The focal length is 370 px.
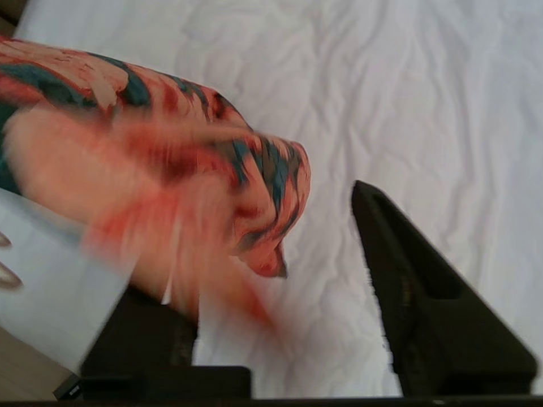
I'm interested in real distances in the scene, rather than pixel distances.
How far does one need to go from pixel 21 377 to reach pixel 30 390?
0.068 m

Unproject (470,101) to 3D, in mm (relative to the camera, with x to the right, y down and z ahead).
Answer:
(301, -155, 567)

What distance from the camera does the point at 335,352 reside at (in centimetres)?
56.4

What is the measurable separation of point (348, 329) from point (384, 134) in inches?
12.10

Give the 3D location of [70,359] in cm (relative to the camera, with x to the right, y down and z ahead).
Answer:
(-36.3, 28.3, 63.3)

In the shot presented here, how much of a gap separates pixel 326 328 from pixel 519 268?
0.951 feet

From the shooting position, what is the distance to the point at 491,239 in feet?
1.792

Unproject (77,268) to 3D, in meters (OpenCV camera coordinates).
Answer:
(-0.349, 0.117, 0.631)

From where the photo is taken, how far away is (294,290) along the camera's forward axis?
580 millimetres

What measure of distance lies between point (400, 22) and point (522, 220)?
355mm

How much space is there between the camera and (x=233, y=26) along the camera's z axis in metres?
0.634

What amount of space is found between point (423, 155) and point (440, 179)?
44mm

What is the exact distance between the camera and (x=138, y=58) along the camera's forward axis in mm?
652

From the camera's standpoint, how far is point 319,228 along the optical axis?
58.3 cm

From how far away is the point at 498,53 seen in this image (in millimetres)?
569

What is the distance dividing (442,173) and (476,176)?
4.8 centimetres

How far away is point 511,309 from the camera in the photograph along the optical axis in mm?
534

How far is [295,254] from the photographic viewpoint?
23.01 inches
